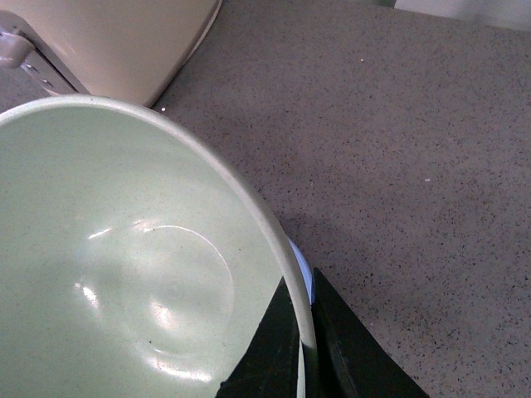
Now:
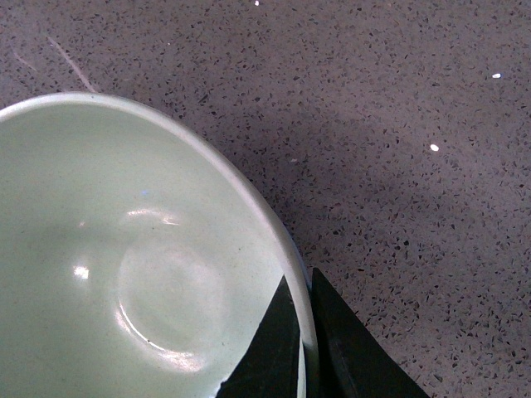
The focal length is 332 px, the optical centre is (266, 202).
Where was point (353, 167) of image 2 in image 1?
[341, 230]
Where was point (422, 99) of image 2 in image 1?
[382, 192]
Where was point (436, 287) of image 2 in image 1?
[388, 300]
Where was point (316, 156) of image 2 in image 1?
[320, 223]
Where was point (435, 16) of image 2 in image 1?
[391, 146]
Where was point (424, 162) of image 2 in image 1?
[382, 228]
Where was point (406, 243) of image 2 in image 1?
[370, 274]
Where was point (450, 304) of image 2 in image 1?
[396, 311]
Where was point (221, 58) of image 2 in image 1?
[269, 168]
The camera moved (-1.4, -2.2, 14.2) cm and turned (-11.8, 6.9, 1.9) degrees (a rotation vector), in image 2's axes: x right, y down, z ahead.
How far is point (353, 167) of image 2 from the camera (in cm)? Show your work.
In image 1: (341, 230)
Lens distortion: small
Corrected for the turn = (341, 230) rotated by (11.8, -6.9, -1.9) degrees = (300, 160)
Disparity in x = 300 - 353 = -53 px
Pixels from centre = 300 - 266 = 34 px
Depth = (focal length * move right - pixels from centre * move ahead) / disparity = (332 * (-1.4) - 34 * 14.2) / (-53) = (-464.8 - 482.8) / (-53) = -947.6 / (-53) = 17.9 cm
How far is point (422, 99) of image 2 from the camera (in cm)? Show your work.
In image 1: (382, 192)
Lens distortion: small
Corrected for the turn = (382, 192) rotated by (11.8, -6.9, -1.9) degrees = (340, 120)
Disparity in x = 340 - 422 = -82 px
Pixels from centre = 340 - 266 = 74 px
Depth = (focal length * move right - pixels from centre * move ahead) / disparity = (332 * (-1.4) - 74 * 14.2) / (-82) = (-464.8 - 1050.8) / (-82) = -1515.6 / (-82) = 18.5 cm
